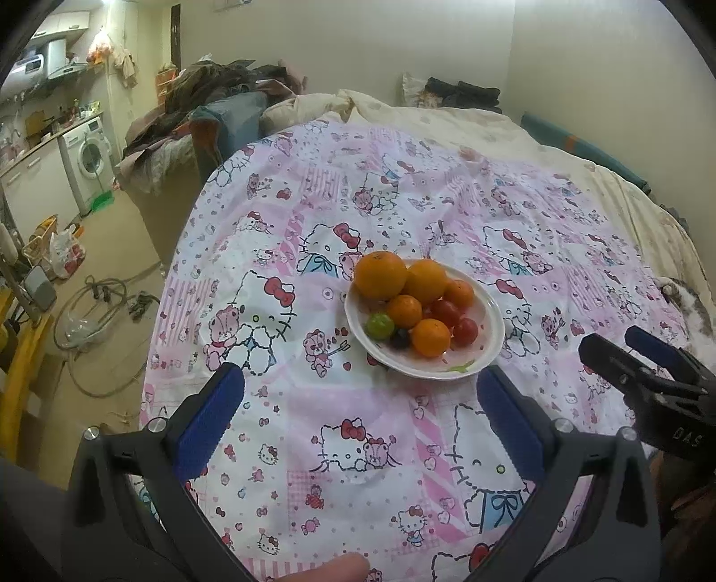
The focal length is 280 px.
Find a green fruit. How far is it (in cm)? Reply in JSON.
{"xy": [379, 328], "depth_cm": 29.4}
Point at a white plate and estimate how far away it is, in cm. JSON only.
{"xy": [463, 362], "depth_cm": 28.3}
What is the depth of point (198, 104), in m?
0.601
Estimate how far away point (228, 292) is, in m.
0.311
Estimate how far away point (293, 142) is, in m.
0.553
